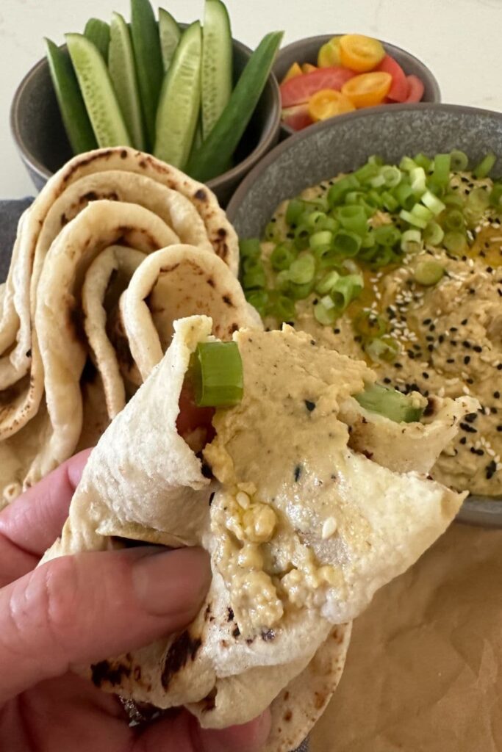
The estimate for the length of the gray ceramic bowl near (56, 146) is thirteen centimetres.
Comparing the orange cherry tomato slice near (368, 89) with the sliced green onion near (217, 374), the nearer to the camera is the sliced green onion.
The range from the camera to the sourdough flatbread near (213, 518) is twenty-eight centimetres.
